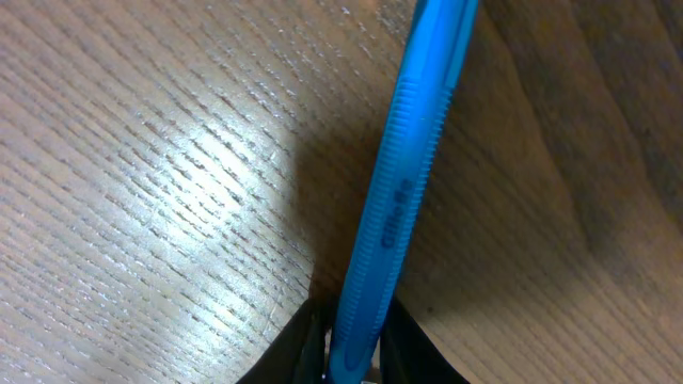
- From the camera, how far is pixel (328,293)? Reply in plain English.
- Around 94 mm.
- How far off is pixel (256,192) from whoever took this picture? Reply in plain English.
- Depth: 85 mm.
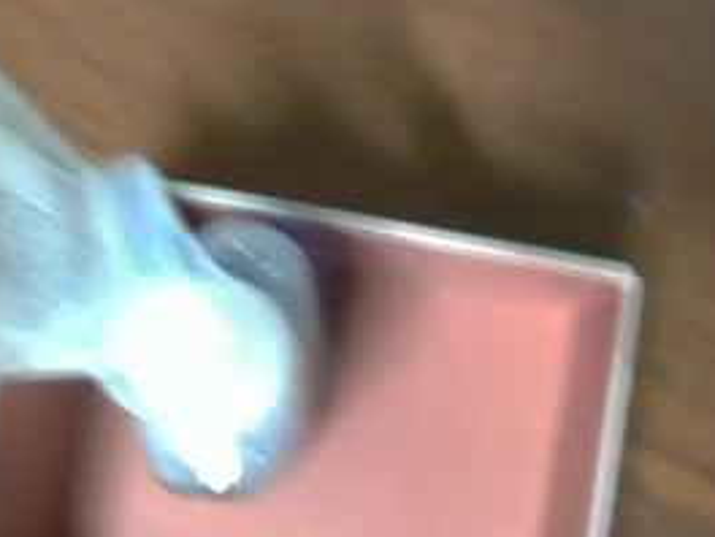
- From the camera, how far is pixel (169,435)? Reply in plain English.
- Around 223 mm.
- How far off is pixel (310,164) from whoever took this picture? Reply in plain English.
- Depth: 365 mm.
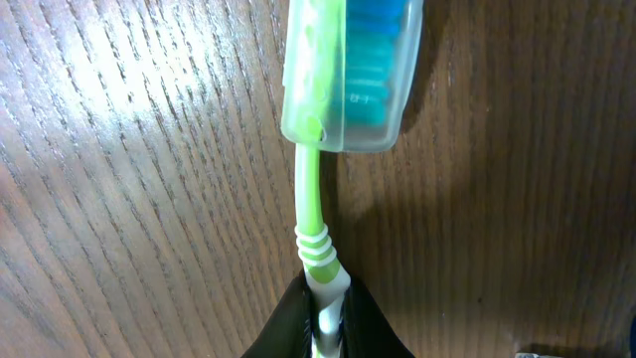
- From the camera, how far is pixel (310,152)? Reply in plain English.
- Around 76 mm.
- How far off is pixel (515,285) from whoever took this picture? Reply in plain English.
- Depth: 93 mm.
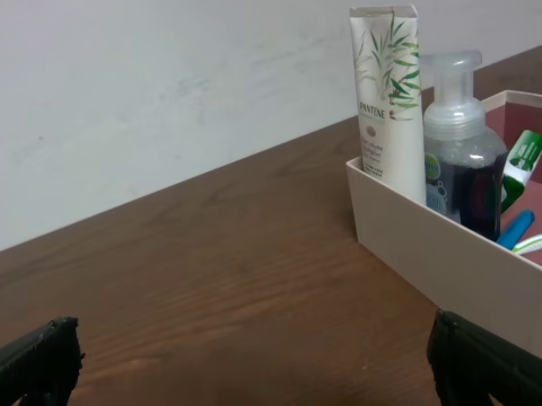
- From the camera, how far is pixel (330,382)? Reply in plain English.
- Around 260 mm.
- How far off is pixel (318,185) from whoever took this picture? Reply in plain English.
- Depth: 495 mm.
